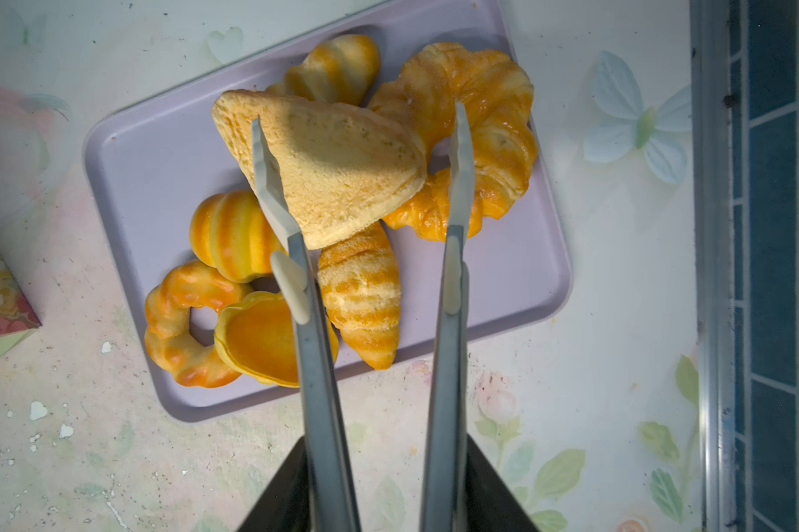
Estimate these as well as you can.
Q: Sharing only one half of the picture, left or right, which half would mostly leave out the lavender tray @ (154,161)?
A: right
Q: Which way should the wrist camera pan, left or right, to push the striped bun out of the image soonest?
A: right
